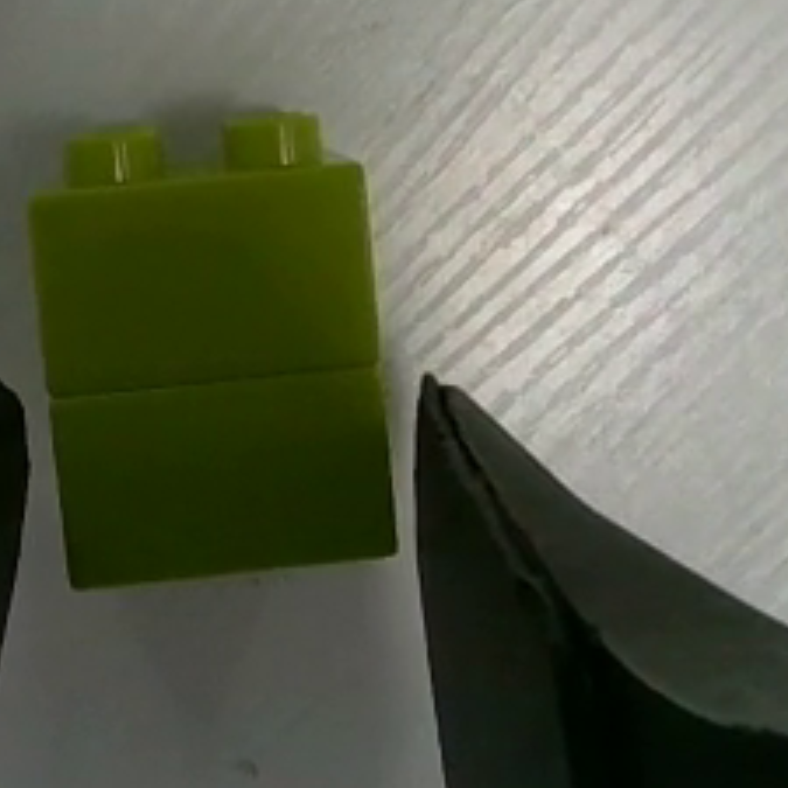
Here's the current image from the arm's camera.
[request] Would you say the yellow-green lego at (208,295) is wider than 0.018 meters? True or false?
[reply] true
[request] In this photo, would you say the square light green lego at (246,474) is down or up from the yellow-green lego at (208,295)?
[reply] down
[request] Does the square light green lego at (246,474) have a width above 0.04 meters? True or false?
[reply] false
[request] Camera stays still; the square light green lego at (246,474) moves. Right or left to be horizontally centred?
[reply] right
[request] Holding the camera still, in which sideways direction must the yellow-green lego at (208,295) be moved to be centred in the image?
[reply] right
